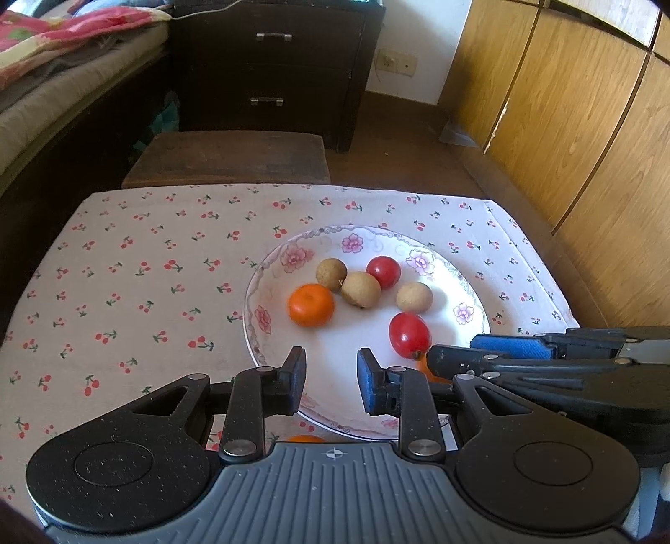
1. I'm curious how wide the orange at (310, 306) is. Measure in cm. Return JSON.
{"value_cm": 3.4}
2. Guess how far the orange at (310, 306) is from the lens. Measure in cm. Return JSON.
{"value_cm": 21.8}
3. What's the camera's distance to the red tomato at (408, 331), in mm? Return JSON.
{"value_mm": 210}
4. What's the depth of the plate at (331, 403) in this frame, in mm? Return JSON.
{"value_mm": 188}
